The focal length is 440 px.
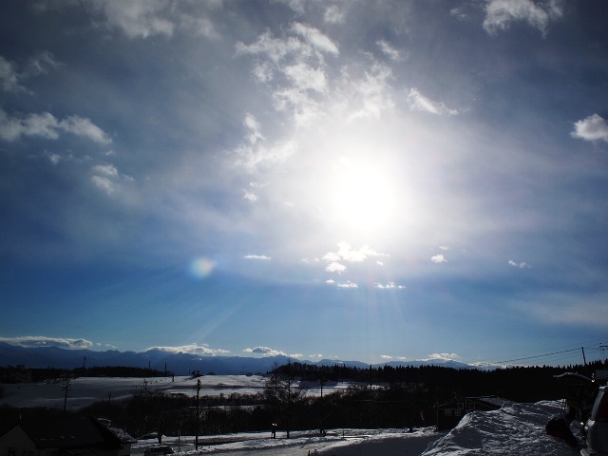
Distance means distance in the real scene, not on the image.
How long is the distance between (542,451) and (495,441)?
2020 mm

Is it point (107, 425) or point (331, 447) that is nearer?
point (331, 447)

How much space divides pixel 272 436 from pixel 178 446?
1496cm

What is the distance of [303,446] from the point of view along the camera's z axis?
50.6m

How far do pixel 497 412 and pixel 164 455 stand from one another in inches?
1730

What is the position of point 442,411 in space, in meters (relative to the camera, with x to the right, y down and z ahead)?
(17.44, 23.19, 54.91)

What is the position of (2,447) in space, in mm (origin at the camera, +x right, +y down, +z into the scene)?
(-30056, 21915, 43375)

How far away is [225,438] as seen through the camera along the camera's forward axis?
7331 cm

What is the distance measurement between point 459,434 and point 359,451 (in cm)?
1550

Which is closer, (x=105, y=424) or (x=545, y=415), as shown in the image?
(x=545, y=415)

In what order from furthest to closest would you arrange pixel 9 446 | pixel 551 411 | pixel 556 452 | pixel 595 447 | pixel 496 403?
pixel 496 403 → pixel 9 446 → pixel 551 411 → pixel 556 452 → pixel 595 447

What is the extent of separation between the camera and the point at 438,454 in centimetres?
1422

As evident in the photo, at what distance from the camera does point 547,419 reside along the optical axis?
20.5 meters

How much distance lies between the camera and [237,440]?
227 ft

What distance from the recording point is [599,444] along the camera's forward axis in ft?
26.2

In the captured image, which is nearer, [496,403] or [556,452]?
[556,452]

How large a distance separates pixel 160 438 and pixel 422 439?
52623 millimetres

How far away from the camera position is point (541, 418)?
20766 millimetres

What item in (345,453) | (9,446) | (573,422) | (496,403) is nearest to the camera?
(573,422)

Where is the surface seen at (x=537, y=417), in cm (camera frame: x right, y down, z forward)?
(1120, 910, 2091)

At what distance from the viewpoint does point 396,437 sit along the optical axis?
3334cm

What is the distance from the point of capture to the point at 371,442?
3222 centimetres

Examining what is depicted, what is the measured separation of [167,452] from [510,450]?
49.0 m
